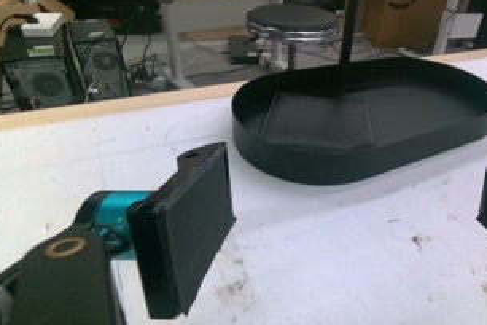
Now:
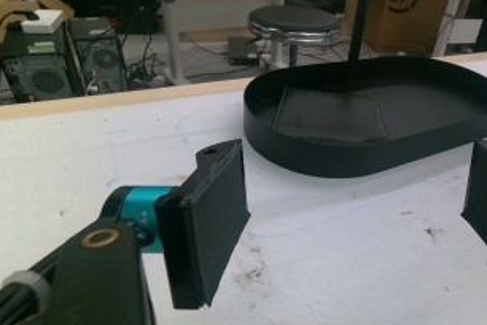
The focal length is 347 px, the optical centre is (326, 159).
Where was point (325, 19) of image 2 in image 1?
[323, 18]
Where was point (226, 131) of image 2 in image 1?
[215, 138]
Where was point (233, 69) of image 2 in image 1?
[233, 68]
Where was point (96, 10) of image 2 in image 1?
[96, 11]
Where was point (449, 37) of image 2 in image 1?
[450, 32]
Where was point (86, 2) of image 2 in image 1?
[86, 3]
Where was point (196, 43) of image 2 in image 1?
[196, 43]
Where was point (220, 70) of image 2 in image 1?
[220, 70]
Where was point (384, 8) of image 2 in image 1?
[384, 4]
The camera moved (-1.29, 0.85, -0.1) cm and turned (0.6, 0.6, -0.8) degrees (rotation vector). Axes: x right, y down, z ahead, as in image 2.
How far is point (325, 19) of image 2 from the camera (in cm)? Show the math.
Match in image 1: (323, 18)
Lens distortion: small
With the camera's turn undone = (323, 18) rotated by (-0.6, -0.6, 0.8) degrees = (321, 22)
Disparity in x = 321 - 325 = -4 px, too small to triangulate
Depth ≈ 117.8 cm
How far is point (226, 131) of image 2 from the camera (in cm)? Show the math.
Match in image 1: (215, 138)
Lens distortion: small
With the camera's turn undone = (215, 138) rotated by (-0.6, -0.6, 0.8) degrees = (211, 140)
Disparity in x = 211 - 226 = -15 px
Pixels from centre = 211 - 326 = -115 px
Depth = (focal length * move right - pixels from centre * move ahead) / disparity = (347 * (-1.29) - (-115) * (-0.1)) / (-15) = (-447.63 - 11.5) / (-15) = -459.13 / (-15) = 30.6 cm
